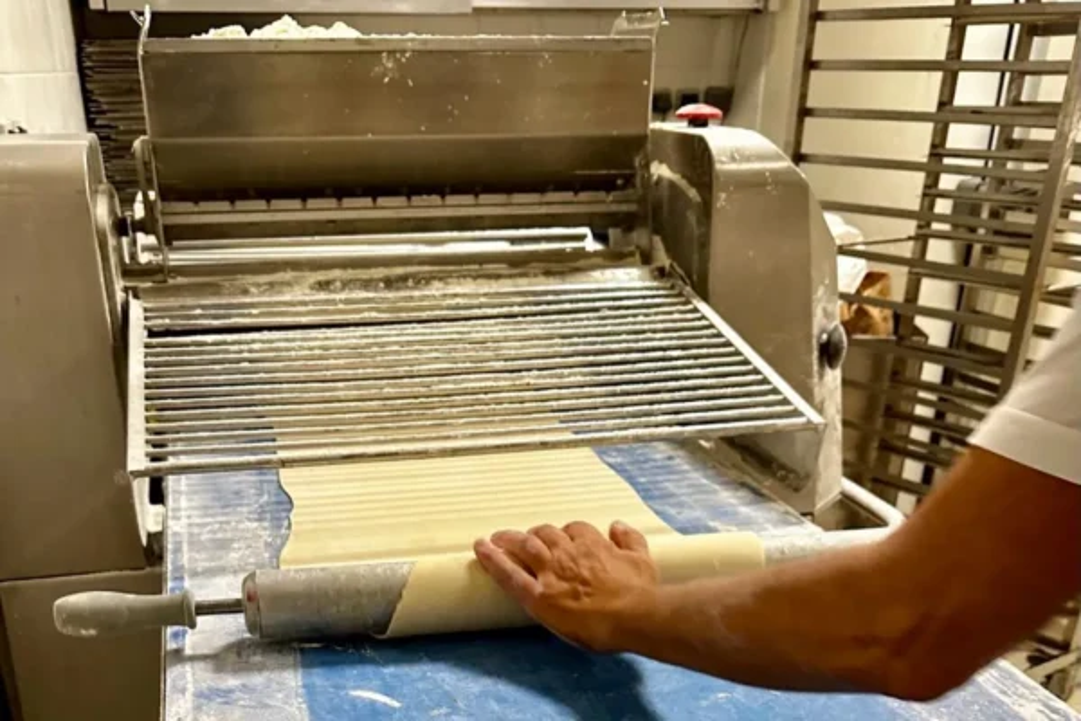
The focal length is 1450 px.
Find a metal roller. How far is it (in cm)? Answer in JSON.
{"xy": [341, 593], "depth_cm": 111.3}
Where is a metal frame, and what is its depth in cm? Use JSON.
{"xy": [436, 370], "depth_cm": 141.9}
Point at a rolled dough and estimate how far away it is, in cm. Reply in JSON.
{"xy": [469, 514], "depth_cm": 132.1}
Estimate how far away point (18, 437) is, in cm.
137.8
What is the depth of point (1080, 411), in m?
0.837
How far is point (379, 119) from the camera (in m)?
1.581
